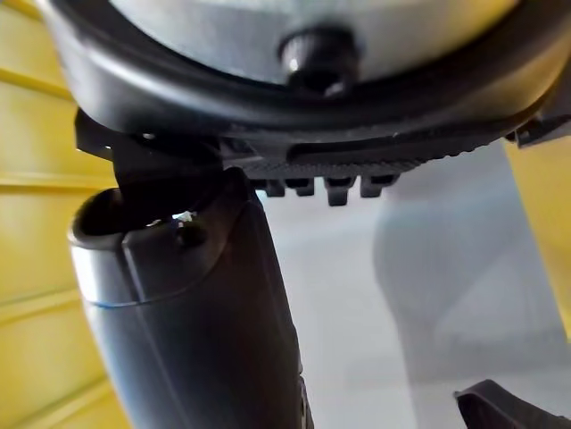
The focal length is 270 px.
Prompt: Can you tell how far the spot at (111, 235) is from the camera? Measure in millimetres. Reply in plain English.
Response: That's 53 millimetres.

Prompt: how far is it the spot at (249, 181) to the spot at (132, 391)
Measure in millimetres. Reply in plain English.
Response: 54 millimetres

Prompt: Let me know the depth of the spot at (249, 181). Measure in millimetres. Reply in plain English.
Response: Depth: 67 millimetres.

Prompt: The spot at (271, 380) is how far from the camera? Measure in millimetres. Reply in plain English.
Response: It's about 68 millimetres away.

